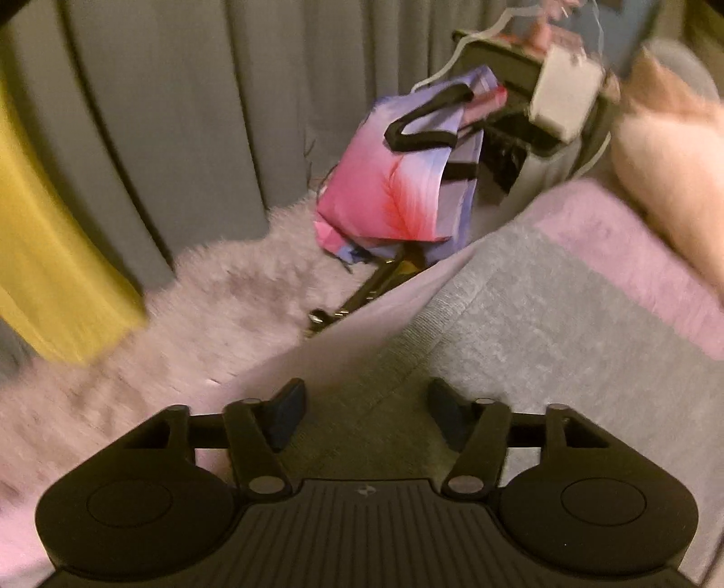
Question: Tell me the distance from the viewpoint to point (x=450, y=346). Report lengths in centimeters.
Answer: 14.7 centimeters

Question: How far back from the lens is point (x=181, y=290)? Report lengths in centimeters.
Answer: 74.6 centimeters

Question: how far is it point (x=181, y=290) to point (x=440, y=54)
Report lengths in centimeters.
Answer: 98.4 centimeters

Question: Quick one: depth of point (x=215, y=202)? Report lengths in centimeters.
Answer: 71.4 centimeters

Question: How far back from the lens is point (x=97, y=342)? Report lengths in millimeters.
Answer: 621 millimeters

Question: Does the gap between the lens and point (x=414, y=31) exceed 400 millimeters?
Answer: yep

